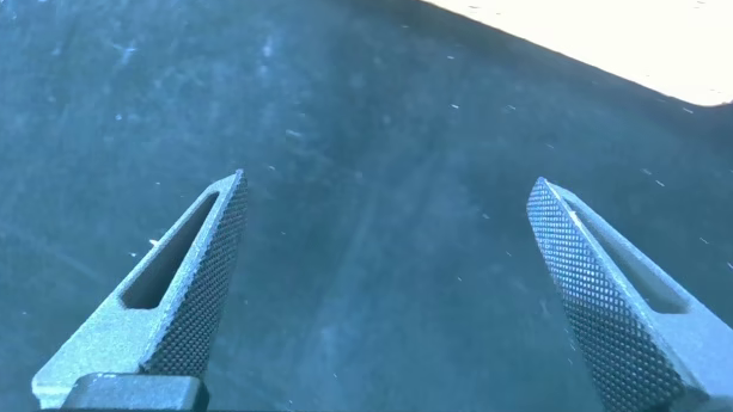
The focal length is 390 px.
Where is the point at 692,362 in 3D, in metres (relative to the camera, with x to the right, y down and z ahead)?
(0.059, 0.029, 0.071)

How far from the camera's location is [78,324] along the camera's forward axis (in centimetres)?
29.8

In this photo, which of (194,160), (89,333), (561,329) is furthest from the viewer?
(194,160)

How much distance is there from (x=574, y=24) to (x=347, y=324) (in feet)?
0.959

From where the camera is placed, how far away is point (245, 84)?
1.037 ft

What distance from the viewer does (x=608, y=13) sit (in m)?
0.305

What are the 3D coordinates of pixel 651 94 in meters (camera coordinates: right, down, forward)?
(0.220, -0.086, 0.302)

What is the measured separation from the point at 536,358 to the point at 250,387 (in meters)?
0.212

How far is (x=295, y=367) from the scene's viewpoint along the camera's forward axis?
0.289m

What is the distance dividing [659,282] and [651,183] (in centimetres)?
25.6

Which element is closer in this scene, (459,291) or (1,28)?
(459,291)

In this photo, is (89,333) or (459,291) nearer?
(89,333)

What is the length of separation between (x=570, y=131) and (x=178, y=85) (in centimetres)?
31.7

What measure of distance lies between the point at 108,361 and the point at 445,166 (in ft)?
0.864

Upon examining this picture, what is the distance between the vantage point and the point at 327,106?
311 mm

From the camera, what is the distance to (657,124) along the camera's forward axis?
0.299m

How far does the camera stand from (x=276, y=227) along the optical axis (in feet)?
0.990

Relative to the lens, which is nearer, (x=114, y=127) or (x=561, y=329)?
(x=561, y=329)

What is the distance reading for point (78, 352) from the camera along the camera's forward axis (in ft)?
0.230

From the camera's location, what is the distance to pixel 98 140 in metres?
0.315

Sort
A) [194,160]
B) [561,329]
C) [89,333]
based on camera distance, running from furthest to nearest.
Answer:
[194,160] → [561,329] → [89,333]

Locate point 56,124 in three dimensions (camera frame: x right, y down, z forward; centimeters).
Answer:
(-26.0, -6.8, 31.8)

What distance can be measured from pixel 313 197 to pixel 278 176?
0.034 metres
